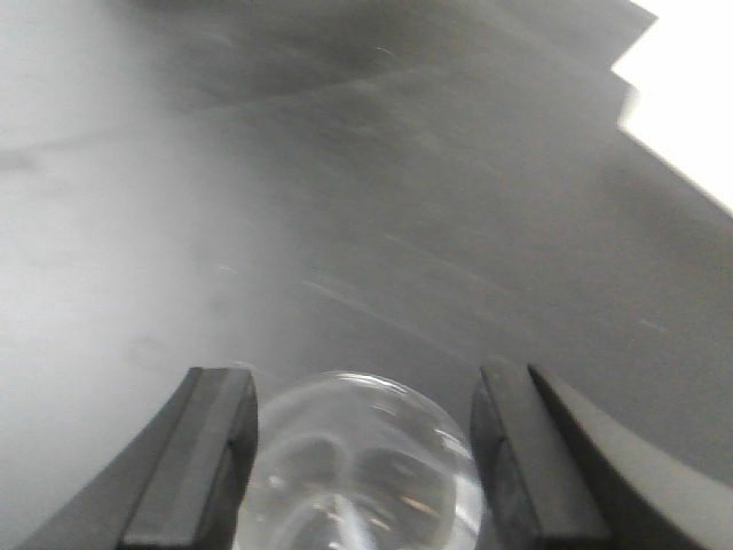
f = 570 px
**Question:** Which is the more distant of point (648,378) and point (449,88)? Use a full sentence.
**Answer:** Between point (449,88) and point (648,378), the one that lies farther from the camera is point (449,88).

**Question:** At what distance from the camera does point (52,342) appear? Roughly is fine. Use a full sentence.
**Answer:** From the viewpoint of this photo, point (52,342) is 320 mm away.

**Question:** Which one's nearer, point (625,207) or point (165,474)? Use a full sentence.
**Answer:** Of point (625,207) and point (165,474), the one in front from the camera's view is point (165,474).

**Question:** Work out how far point (708,217) is from the camera's viewpoint. Roughly is fine. Use a full sentence.
**Answer:** In camera coordinates, point (708,217) has a depth of 433 mm.

**Question:** Check: point (321,130) nearer than 250 mm to camera? Reply YES or NO.
**Answer:** NO

